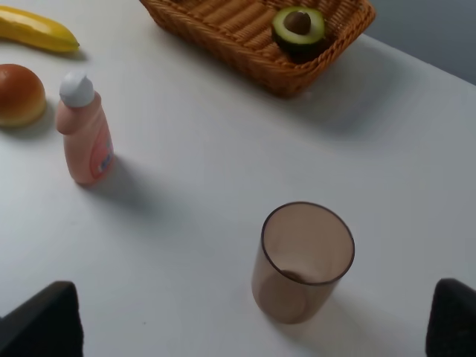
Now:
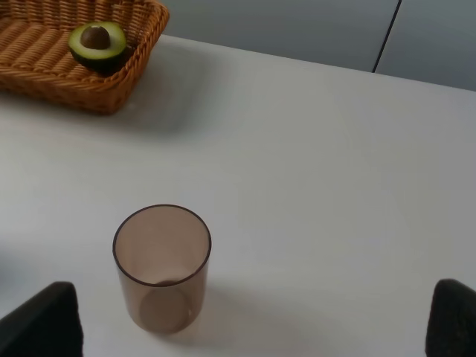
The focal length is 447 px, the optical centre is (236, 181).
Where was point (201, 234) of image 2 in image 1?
[344, 246]
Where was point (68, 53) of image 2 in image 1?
[268, 30]
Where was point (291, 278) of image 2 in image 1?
[415, 320]
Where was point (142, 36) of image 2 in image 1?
[340, 30]
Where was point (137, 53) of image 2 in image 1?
[332, 48]
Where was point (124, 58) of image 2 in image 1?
[319, 49]
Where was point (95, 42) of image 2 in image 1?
[296, 26]
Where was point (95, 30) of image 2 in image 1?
[300, 15]
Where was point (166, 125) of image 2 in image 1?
[335, 123]
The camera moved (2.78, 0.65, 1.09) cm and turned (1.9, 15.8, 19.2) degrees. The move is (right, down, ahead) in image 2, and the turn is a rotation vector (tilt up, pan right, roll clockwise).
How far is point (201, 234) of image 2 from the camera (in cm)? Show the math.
In image 1: (344, 246)
Lens distortion: small
With the camera's turn undone = (344, 246) rotated by (-1.9, -15.8, -19.2) degrees = (238, 241)
Shift in x = 238 - 201 = 37 px
Pixels from centre = 238 - 236 = 2 px
Depth = (focal length * move right - pixels from centre * move ahead) / shift = (447 * 2.78 - 2 * 1.09) / 37 = (1242.66 - 2.18) / 37 = 1240.48 / 37 = 33.5 cm
